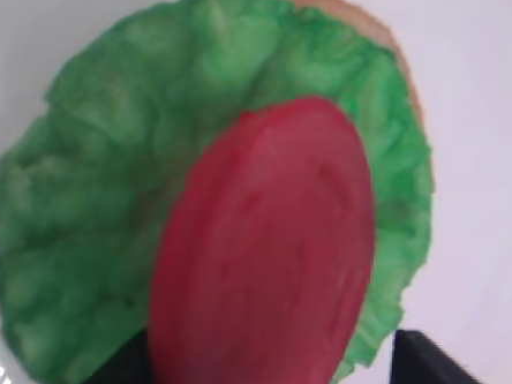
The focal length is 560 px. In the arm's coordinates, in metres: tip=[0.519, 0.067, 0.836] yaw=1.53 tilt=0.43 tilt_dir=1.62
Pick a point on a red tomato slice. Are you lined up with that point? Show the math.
Red tomato slice: at (266, 276)
Spot straight below the gripper: (282, 351)
Error right in the image ≈ -0.004 m
Error up in the image ≈ 0.019 m
Image right, in the arm's axes = (cos(yaw), sin(yaw)) = (cos(1.53), sin(1.53)) = (0.041, 0.999)
Image up, in the arm's axes = (-sin(yaw), cos(yaw)) = (-0.999, 0.041)
Move = error right × image right + error up × image up = -0.004 × (0.041, 0.999) + 0.019 × (-0.999, 0.041) = (-0.019, -0.003) m
Target = tip + move = (0.519, 0.067) + (-0.019, -0.003) = (0.500, 0.064) m
Distance to move = √((-0.019)² + (-0.003)²) = 0.019 m
Lined up (within 0.02 m)? 0.019 < 0.02, so yes
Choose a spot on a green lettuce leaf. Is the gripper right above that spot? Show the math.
Green lettuce leaf: at (92, 201)
Spot straight below the gripper: (282, 351)
Error right in the image ≈ -0.031 m
Error up in the image ≈ 0.030 m
Image right, in the arm's axes = (cos(yaw), sin(yaw)) = (cos(1.53), sin(1.53)) = (0.041, 0.999)
Image up, in the arm's axes = (-sin(yaw), cos(yaw)) = (-0.999, 0.041)
Move = error right × image right + error up × image up = -0.031 × (0.041, 0.999) + 0.030 × (-0.999, 0.041) = (-0.031, -0.030) m
Target = tip + move = (0.519, 0.067) + (-0.031, -0.030) = (0.488, 0.037) m
Distance to move = √((-0.031)² + (-0.030)²) = 0.043 m
Lined up (within 0.02 m)? 0.043 ≥ 0.02, so no
